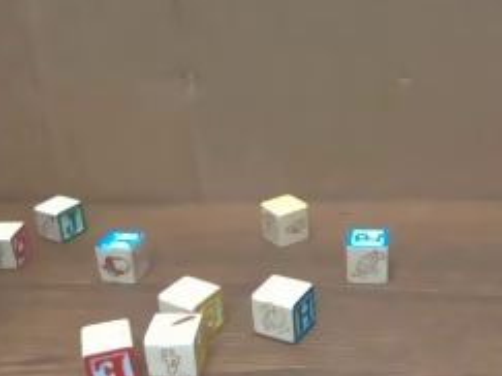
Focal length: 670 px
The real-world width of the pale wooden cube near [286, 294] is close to 4.1 cm.
